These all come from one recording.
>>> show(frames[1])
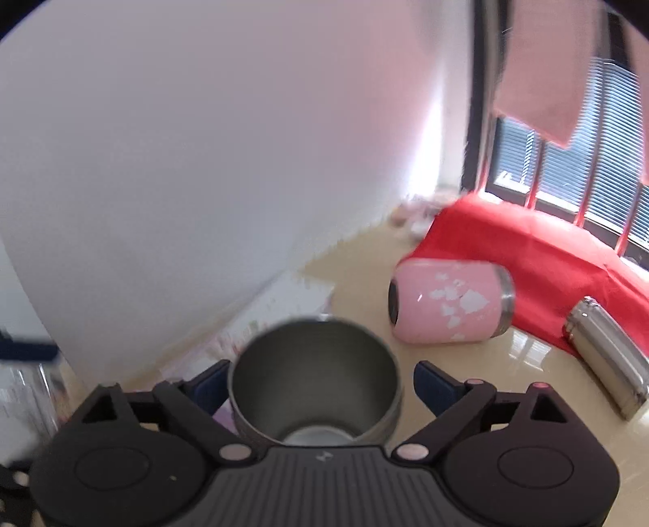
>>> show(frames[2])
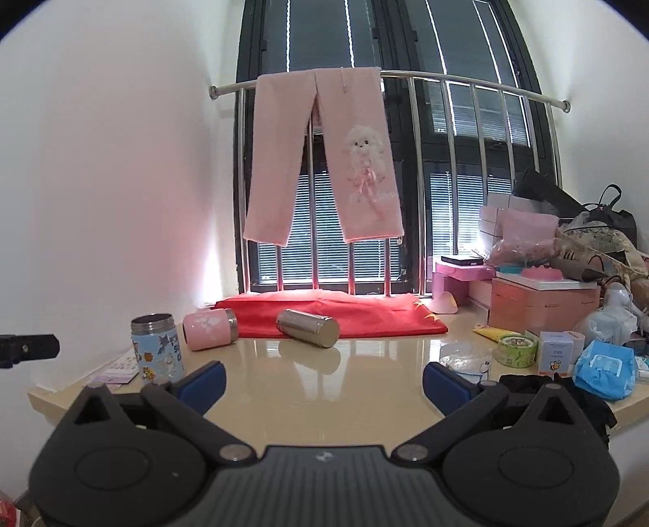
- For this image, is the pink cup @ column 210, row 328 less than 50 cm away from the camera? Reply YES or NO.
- NO
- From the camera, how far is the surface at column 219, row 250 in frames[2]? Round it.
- about 118 cm
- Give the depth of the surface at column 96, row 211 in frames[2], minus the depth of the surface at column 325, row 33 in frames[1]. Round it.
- 22 cm
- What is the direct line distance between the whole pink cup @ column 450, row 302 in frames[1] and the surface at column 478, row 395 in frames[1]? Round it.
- about 19 cm
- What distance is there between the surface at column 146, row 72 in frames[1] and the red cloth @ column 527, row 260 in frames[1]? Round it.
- about 52 cm
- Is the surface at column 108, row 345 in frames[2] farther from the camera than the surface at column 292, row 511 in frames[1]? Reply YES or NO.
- YES
